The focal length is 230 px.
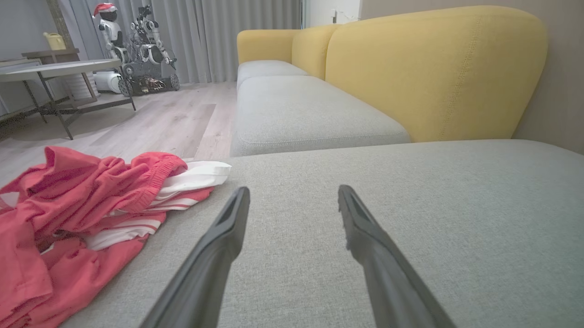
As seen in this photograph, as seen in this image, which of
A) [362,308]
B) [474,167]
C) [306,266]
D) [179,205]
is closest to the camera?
[362,308]

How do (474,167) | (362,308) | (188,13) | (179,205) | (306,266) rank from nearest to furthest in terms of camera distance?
1. (362,308)
2. (306,266)
3. (179,205)
4. (474,167)
5. (188,13)

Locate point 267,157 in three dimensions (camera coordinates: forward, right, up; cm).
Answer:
(46.4, -5.1, 1.3)

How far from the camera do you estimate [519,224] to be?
0.271 meters

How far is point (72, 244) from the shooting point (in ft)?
0.711

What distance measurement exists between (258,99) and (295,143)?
392mm

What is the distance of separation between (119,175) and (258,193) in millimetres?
171

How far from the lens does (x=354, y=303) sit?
19.6 cm

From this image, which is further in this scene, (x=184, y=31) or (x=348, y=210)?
(x=184, y=31)

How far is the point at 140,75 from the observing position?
8.995 feet

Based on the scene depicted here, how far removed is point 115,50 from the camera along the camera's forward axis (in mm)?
2804

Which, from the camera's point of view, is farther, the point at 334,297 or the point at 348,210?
the point at 334,297

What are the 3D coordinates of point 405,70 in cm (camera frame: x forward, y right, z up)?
(77.7, 39.0, 32.2)

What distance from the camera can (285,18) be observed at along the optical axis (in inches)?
131.81

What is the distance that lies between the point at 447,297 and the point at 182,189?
1.053ft

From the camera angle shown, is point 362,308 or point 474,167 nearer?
point 362,308

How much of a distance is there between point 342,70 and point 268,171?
3.641 feet

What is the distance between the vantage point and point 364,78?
3.443 feet

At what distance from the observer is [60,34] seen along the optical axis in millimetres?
2326

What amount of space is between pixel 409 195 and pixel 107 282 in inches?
14.73

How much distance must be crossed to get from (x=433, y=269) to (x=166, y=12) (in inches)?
157.99

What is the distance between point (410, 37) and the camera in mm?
754

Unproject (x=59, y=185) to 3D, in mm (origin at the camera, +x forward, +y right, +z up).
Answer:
(210, -230, -21)
